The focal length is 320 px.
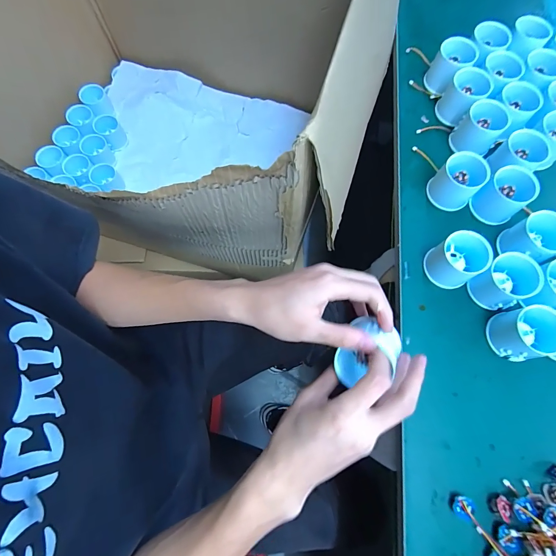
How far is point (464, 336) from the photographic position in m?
0.38

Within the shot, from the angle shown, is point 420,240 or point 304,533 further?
point 304,533

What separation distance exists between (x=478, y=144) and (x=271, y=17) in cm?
53.9

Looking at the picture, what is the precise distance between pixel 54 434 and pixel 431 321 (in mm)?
386

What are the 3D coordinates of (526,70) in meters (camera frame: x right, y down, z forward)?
(0.337, -0.280, 0.440)

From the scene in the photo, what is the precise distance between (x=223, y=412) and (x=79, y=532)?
718 millimetres

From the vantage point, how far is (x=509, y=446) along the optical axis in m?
0.34

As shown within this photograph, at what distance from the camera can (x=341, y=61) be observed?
0.30 meters

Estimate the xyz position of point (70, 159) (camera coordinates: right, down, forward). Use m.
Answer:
(-0.410, -0.234, 0.640)

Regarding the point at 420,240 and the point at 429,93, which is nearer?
the point at 420,240

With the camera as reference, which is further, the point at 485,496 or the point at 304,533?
the point at 304,533

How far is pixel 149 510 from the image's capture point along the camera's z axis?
33.3 cm

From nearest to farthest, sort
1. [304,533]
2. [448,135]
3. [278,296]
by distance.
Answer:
[278,296]
[448,135]
[304,533]

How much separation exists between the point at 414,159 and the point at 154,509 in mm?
527

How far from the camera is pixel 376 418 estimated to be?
250mm

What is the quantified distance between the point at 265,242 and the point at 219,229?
2.63 inches

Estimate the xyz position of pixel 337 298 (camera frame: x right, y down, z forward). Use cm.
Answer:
(5.1, 1.8, 27.9)

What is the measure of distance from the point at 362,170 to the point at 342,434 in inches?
42.77

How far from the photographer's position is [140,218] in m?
0.47

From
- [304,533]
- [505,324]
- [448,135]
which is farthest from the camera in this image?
[304,533]

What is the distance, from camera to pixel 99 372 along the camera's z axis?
1.061 feet

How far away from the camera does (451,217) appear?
429 mm

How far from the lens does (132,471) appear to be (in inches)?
13.22
